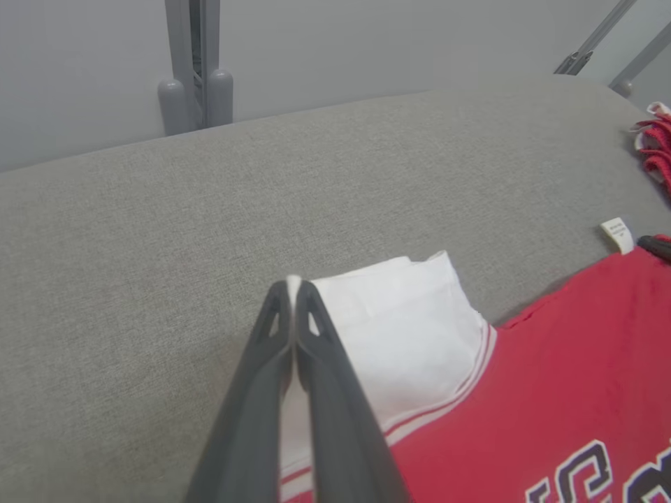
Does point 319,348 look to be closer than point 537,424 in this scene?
Yes

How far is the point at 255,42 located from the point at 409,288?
51.9 centimetres

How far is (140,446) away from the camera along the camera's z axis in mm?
149

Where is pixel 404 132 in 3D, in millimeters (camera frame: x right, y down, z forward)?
(66, -115, 340)

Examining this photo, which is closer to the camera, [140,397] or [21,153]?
[140,397]

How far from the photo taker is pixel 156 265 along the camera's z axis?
7.96 inches

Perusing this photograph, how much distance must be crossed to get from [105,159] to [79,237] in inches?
3.06

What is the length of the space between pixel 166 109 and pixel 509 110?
18.56 inches

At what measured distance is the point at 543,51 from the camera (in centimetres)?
88.8

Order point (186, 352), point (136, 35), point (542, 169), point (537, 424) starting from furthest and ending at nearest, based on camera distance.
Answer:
point (136, 35) → point (542, 169) → point (537, 424) → point (186, 352)

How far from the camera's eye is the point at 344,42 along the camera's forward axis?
1.961 ft

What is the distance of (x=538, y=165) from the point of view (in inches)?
14.02

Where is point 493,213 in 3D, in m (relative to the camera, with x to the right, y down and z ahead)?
(0.130, -0.031, 0.297)

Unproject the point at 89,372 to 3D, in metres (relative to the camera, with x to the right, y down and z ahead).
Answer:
(-0.127, 0.063, 0.160)

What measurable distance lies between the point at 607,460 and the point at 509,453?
69mm

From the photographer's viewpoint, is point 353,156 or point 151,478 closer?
point 151,478

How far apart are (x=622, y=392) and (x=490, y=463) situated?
11.8 cm

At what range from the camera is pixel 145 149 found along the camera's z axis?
0.26 meters

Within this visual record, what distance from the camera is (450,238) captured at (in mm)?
268

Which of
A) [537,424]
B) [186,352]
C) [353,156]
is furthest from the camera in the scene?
[353,156]

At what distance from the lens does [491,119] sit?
39.4 cm

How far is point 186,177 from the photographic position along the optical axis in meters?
0.25

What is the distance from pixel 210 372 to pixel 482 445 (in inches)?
6.06
